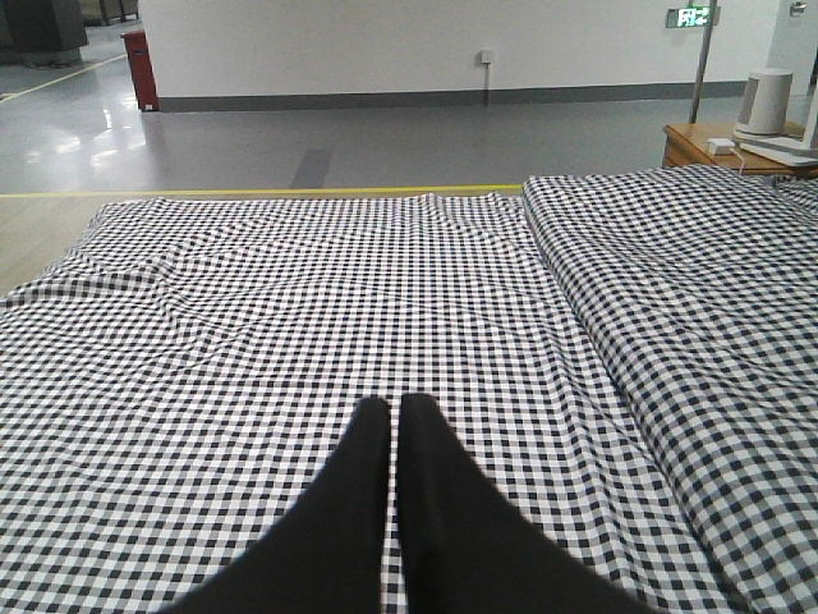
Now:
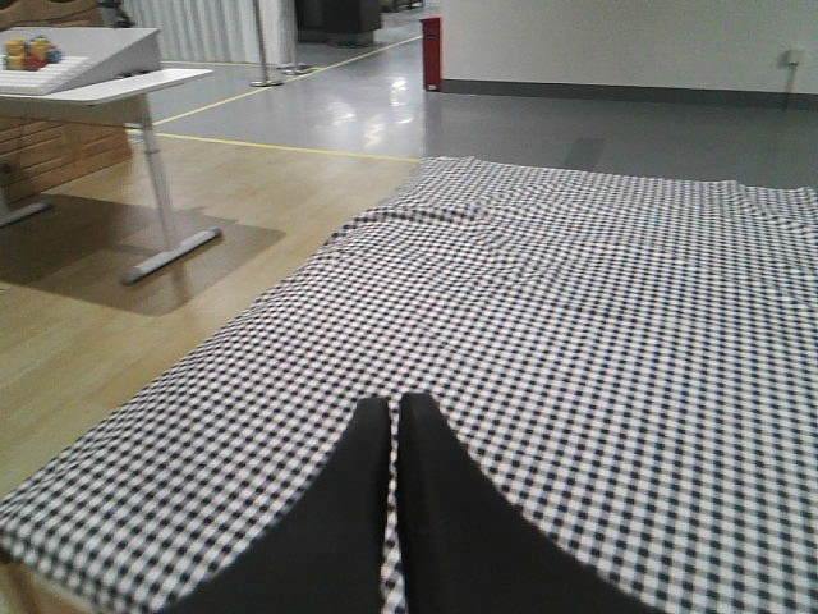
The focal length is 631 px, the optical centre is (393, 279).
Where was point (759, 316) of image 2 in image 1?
[455, 350]
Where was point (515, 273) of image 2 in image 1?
[199, 347]
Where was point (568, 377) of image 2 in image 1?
[248, 490]
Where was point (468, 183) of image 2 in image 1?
[154, 231]
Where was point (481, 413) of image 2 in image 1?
[127, 583]
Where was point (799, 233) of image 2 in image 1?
[490, 243]
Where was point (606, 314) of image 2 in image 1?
[300, 382]
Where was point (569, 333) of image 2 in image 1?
[255, 420]
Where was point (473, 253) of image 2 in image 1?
[149, 329]
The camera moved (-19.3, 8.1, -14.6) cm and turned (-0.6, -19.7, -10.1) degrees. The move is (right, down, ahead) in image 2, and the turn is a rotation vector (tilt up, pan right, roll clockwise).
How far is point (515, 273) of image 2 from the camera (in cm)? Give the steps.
In image 1: (199, 347)
Lens distortion: small
With the camera's turn undone = (199, 347) rotated by (0.6, 19.7, 10.1) degrees = (413, 323)
Shift in x = 413 - 515 = -102 px
Pixels from centre = 413 - 393 = 20 px
Depth = (focal length * move right - pixels from centre * move ahead) / shift = (631 * (-19.3) - 20 * (-14.6)) / (-102) = (-12178.3 - (-292)) / (-102) = -11886.3 / (-102) = 116.5 cm
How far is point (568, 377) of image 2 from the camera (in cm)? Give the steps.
In image 1: (248, 490)
Lens distortion: small
With the camera's turn undone = (248, 490) rotated by (0.6, 19.7, 10.1) degrees = (434, 468)
Shift in x = 434 - 568 = -134 px
Pixels from centre = 434 - 393 = 41 px
Depth = (focal length * move right - pixels from centre * move ahead) / shift = (631 * (-19.3) - 41 * (-14.6)) / (-134) = (-12178.3 - (-598.6)) / (-134) = -11579.7 / (-134) = 86.4 cm
